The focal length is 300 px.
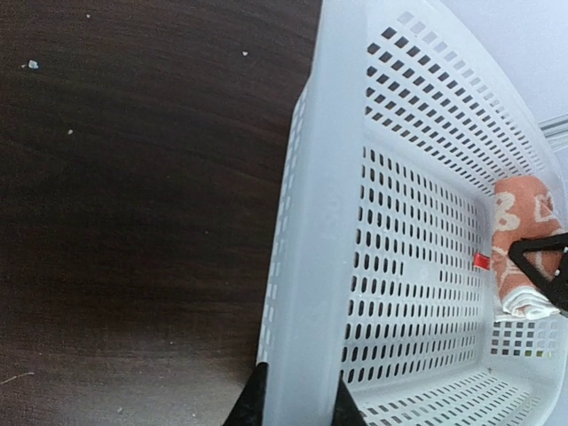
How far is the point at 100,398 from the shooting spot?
0.111 meters

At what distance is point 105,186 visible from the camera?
0.425 ft

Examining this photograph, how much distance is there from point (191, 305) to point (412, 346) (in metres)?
0.175

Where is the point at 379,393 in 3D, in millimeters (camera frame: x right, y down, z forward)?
(64, 124, 185)

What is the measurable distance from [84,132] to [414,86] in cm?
19.4

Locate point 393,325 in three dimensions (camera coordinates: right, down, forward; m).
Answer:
(0.076, 0.077, 0.206)

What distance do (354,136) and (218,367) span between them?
13.6 cm

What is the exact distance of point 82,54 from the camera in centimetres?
12.6

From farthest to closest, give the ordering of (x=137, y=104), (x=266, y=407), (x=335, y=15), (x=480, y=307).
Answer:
(x=480, y=307), (x=137, y=104), (x=335, y=15), (x=266, y=407)

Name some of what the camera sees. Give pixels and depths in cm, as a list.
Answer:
- white perforated plastic basket (311, 222): 6.8 cm

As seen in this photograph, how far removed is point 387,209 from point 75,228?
0.201m

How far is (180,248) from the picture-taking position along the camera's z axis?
14.6cm

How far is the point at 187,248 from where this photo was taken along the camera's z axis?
0.485ft

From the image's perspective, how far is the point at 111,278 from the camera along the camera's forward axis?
0.126m

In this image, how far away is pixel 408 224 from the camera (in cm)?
22.7

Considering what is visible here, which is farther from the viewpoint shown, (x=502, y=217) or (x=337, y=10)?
(x=502, y=217)

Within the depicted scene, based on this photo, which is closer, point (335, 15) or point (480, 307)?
point (335, 15)

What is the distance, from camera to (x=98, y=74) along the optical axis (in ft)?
0.430
